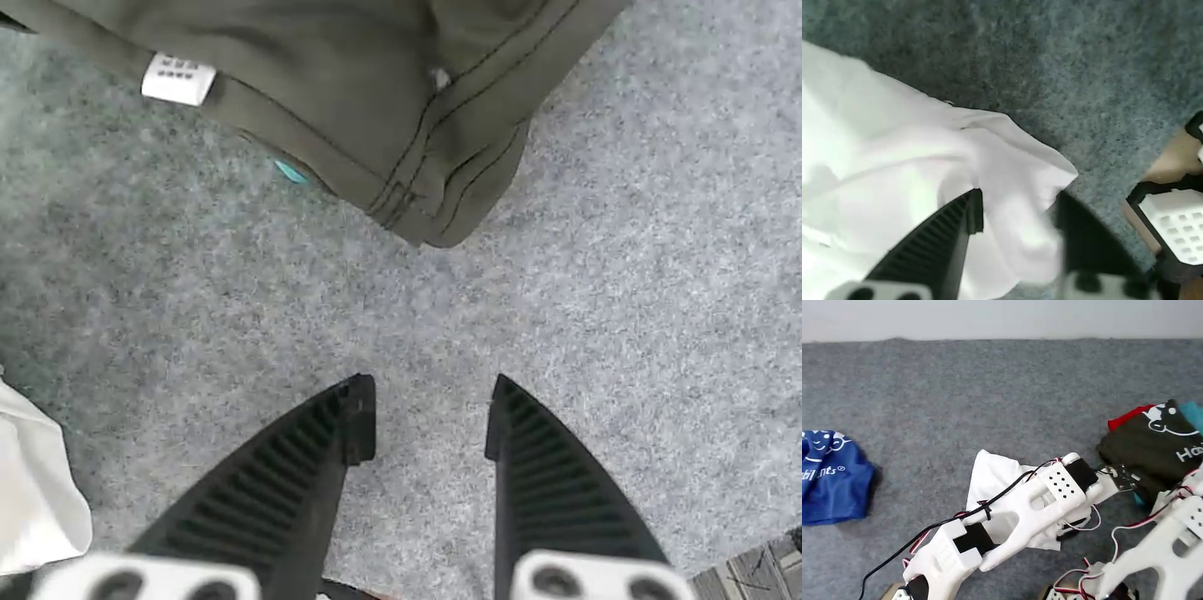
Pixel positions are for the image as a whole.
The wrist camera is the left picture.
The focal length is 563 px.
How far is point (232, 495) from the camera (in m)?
0.091
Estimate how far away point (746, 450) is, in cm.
22.8
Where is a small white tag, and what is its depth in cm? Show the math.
Pixel: (179, 78)
Opposite edges: (146, 73), (208, 89)
Size in the image = sqrt((208 - 146)**2 + (89 - 73)**2) = 64 px
True size ~ 1.6 cm
Depth = focal length * true size / size in the image = 563 * 1.6 / 64 = 14.1 cm
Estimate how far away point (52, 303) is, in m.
0.200
